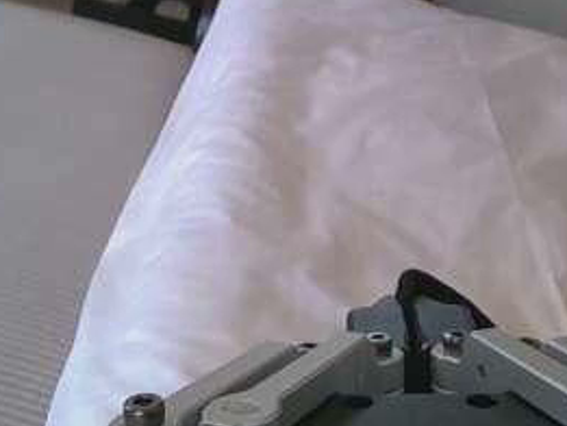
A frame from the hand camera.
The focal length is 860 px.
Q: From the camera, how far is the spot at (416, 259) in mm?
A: 707 mm
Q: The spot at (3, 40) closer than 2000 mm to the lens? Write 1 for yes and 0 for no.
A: 1
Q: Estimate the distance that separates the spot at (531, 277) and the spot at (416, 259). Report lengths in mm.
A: 97 mm
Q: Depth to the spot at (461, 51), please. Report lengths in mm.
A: 1219 mm
